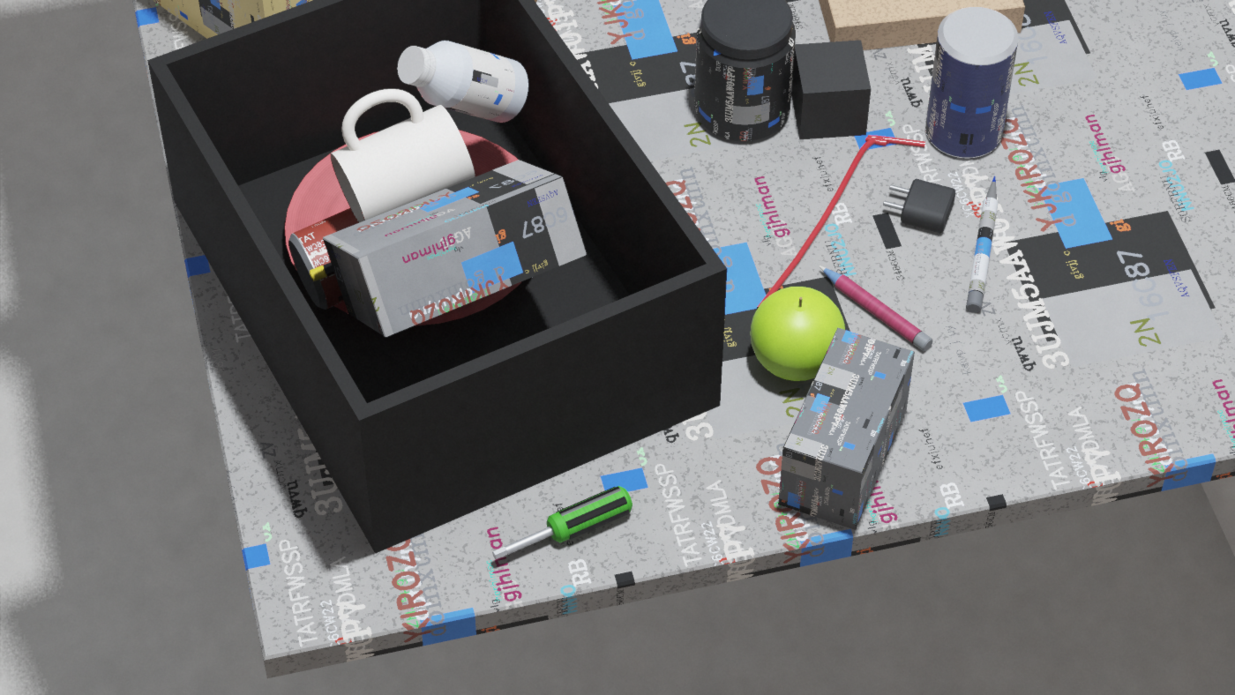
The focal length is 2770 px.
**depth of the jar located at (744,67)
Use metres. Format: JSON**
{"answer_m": 2.28}

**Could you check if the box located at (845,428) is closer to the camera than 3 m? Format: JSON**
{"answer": true}

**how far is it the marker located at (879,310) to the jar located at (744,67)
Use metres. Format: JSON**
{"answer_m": 0.23}

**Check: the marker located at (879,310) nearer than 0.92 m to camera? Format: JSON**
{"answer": false}

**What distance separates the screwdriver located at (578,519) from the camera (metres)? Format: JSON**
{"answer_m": 2.09}

